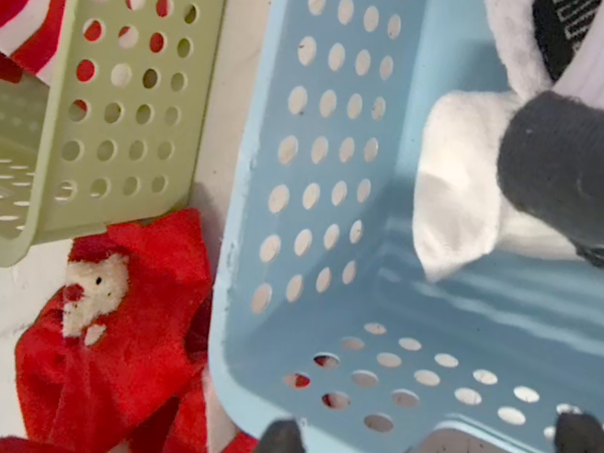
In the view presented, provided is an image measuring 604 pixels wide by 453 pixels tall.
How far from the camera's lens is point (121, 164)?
0.28 meters

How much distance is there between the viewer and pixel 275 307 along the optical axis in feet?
0.71

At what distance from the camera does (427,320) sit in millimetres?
242

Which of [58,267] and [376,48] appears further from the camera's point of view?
[58,267]

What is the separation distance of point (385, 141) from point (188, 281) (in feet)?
0.39

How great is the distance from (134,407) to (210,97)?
132 mm

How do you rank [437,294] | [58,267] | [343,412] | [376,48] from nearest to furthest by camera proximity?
[343,412], [376,48], [437,294], [58,267]

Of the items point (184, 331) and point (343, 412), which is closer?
point (343, 412)

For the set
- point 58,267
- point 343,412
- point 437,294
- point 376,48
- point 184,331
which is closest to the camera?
point 343,412

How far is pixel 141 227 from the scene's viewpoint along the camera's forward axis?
0.32 m

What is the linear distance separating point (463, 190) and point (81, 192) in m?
0.15

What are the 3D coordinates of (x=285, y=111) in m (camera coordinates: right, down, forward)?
(-0.004, -0.034, 0.192)

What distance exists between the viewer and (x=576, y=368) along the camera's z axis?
0.21 meters

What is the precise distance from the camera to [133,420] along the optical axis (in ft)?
1.01

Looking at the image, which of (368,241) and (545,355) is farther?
(368,241)

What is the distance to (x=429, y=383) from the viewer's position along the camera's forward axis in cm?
20.9

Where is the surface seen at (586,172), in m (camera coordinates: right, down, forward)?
(0.064, -0.011, 0.131)

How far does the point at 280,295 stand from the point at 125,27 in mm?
124

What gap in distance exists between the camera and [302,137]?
0.20 metres

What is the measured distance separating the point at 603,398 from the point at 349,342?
0.285 feet

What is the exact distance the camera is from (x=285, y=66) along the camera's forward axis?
0.19 m

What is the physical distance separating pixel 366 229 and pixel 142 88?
0.371 feet

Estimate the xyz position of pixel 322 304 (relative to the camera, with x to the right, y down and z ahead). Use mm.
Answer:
(9, 25, 236)
